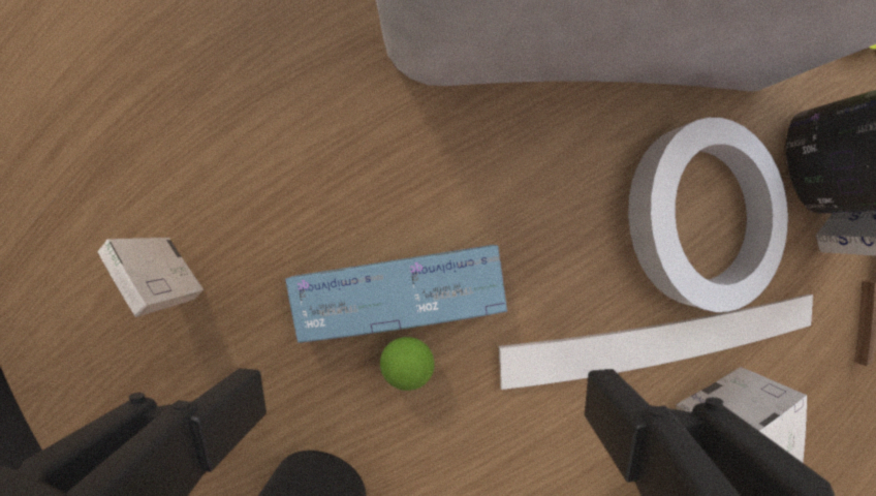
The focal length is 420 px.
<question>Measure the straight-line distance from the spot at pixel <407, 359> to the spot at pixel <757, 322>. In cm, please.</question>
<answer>22</answer>
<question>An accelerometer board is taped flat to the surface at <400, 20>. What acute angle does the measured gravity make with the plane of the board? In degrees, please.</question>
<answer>0</answer>
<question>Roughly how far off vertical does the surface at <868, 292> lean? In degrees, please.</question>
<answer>0</answer>
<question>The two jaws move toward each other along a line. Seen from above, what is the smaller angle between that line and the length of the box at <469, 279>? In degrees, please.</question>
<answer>8</answer>
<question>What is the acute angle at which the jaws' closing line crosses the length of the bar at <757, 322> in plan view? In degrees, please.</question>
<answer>3</answer>
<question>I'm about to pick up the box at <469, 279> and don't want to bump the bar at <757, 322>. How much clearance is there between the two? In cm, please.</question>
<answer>2</answer>
